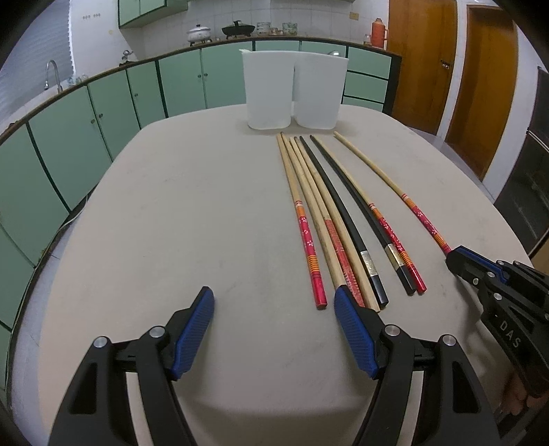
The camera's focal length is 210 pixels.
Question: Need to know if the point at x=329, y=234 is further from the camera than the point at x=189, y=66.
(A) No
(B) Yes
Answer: (A)

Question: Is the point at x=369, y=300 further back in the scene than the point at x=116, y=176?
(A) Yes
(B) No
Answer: (B)

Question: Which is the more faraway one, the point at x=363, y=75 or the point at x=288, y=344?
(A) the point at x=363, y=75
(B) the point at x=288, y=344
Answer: (A)

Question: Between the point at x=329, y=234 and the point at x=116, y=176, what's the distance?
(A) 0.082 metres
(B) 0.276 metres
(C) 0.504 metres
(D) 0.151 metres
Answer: (B)

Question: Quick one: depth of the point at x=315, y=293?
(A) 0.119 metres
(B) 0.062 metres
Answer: (A)

